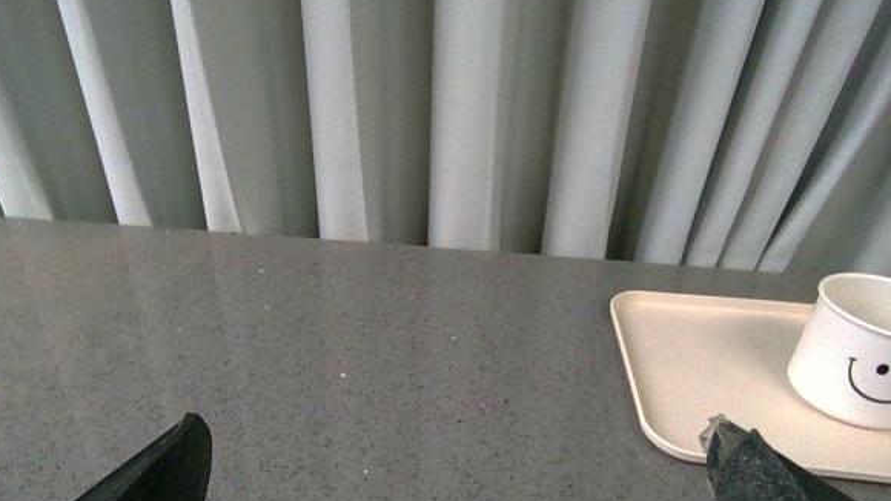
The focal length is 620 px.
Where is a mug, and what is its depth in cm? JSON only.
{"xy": [841, 360], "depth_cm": 41.9}
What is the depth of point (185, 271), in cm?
65.2
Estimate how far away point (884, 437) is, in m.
0.44
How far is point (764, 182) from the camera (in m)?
0.60
